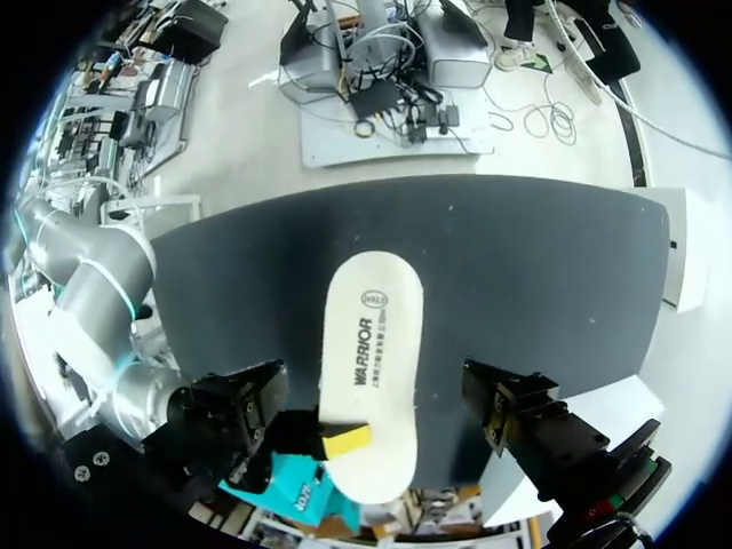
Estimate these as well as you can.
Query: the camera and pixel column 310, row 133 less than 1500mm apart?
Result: yep
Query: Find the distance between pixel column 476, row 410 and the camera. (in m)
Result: 0.090
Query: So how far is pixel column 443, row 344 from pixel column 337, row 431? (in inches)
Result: 8.2
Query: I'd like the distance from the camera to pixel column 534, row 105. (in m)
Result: 0.730
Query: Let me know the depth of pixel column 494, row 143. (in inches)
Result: 32.6
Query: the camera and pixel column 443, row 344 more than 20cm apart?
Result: yep
